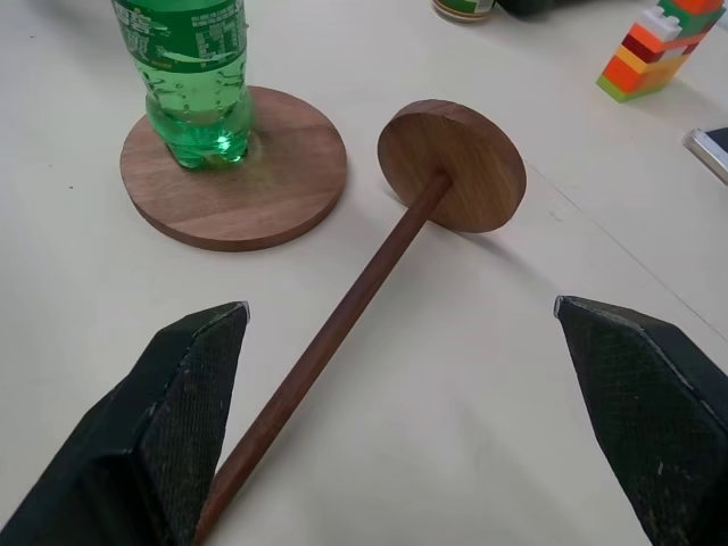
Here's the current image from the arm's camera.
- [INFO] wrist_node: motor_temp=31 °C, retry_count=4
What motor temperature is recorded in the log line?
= 31 °C
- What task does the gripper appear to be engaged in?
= The gripper, with its jaws open, appears to be approaching a wooden rod attached to a round disc, possibly to grasp it.
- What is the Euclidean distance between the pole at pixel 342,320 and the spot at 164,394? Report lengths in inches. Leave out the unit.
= 5.9
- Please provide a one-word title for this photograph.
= Woodwork
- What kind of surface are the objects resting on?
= The objects are resting on a white, smooth surface.
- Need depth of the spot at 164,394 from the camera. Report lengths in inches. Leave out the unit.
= 2.5
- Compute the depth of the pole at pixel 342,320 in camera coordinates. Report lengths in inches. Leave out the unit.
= 8.3
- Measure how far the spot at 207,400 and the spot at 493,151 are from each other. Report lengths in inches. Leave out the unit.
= 7.7
